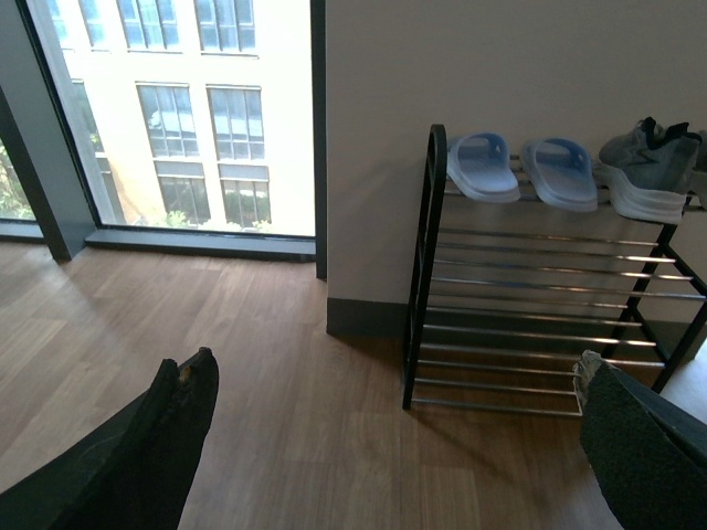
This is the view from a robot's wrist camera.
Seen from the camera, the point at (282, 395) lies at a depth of 920 mm.
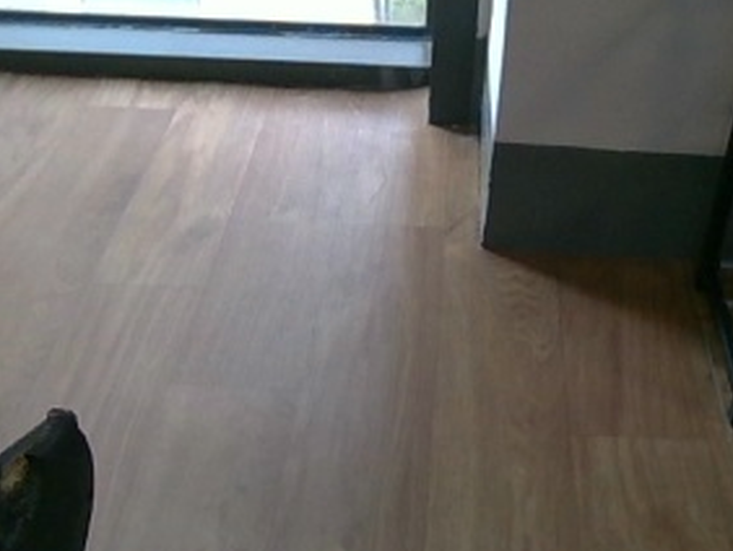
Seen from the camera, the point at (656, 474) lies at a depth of 734 mm.
